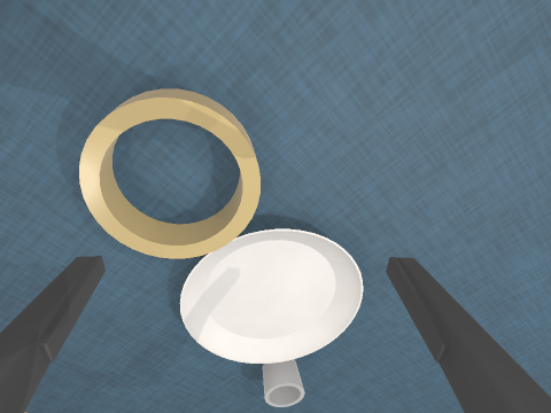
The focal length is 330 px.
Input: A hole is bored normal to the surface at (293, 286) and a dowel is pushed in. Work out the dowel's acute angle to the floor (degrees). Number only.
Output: 90
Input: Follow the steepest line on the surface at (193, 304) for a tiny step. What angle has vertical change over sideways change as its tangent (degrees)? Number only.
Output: 36
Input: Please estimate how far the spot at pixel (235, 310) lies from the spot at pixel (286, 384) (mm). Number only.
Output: 78
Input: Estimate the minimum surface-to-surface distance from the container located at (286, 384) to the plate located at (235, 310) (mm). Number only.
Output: 10
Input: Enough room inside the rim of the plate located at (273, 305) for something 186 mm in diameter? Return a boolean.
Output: False
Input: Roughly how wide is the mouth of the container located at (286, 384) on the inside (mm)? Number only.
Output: 27
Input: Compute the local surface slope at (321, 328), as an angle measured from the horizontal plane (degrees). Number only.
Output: 35
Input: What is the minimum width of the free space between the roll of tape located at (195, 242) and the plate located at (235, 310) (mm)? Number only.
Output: 4
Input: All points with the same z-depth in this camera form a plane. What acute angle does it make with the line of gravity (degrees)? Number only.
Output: 59
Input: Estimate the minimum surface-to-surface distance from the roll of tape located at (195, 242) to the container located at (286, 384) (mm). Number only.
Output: 145
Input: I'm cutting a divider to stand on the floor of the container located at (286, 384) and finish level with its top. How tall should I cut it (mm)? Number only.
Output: 21
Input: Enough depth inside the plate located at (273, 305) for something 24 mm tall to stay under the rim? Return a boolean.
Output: False
